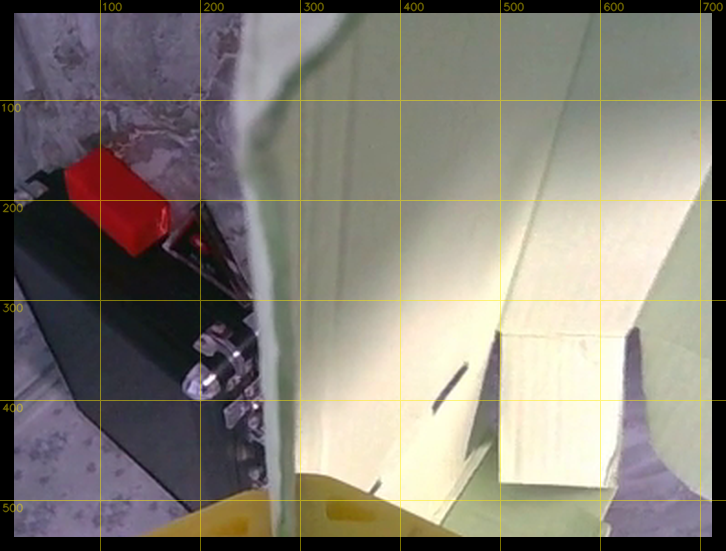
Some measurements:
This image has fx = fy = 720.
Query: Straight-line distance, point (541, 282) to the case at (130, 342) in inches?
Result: 11.3 in
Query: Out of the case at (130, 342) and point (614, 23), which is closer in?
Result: Point (614, 23)
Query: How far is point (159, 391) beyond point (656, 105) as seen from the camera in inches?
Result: 10.7 in
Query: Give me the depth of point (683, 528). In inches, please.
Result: 12.0 in
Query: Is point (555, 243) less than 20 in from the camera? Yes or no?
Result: Yes
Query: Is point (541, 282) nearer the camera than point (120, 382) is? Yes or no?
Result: Yes
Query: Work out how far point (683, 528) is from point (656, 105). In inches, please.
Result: 8.3 in
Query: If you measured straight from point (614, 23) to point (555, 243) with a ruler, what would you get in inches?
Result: 2.1 in
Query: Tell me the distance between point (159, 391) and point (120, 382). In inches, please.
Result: 2.6 in
